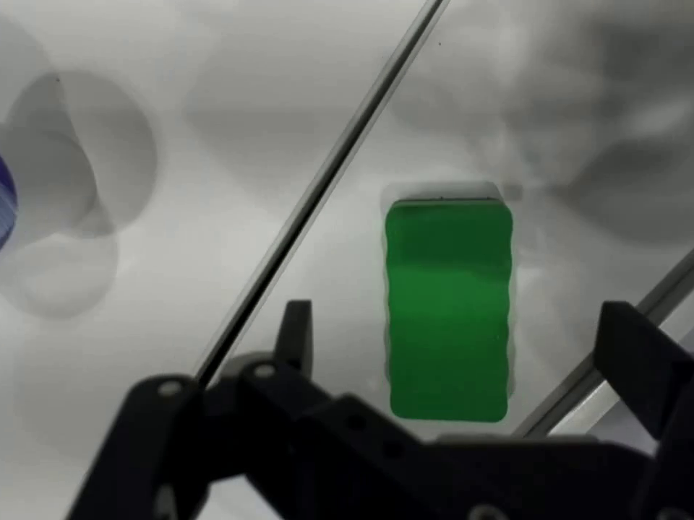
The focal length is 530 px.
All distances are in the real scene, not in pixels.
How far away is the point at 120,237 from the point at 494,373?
20.7cm

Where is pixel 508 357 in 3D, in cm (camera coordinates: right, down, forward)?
(8.1, 4.9, 26.5)

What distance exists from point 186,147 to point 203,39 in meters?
0.053

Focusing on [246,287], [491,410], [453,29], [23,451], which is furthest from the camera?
[23,451]

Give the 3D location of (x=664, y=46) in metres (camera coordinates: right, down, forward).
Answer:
(0.134, -0.090, 0.223)

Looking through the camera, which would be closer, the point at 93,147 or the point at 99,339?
the point at 93,147

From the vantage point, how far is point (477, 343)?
0.825 ft

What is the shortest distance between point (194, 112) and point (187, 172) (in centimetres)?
3.0

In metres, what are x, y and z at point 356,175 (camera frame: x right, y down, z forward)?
(0.005, -0.041, 0.257)

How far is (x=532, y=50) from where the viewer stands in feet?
0.764

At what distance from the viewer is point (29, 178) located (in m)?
0.231

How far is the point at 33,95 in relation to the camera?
0.908 ft

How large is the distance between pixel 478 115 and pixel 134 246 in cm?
19.0

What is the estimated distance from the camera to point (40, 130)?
10.84 inches

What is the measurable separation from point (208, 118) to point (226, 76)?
22mm

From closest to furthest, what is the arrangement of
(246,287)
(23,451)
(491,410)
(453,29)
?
(453,29) < (491,410) < (246,287) < (23,451)

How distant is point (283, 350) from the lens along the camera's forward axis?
0.415 ft

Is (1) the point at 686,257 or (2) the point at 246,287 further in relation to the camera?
(2) the point at 246,287

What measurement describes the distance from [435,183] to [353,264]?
5.7 cm

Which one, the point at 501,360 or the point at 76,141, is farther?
the point at 76,141

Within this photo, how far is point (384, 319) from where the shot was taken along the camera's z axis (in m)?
0.272

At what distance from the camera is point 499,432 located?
0.275m

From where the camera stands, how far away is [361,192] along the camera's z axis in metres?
0.259
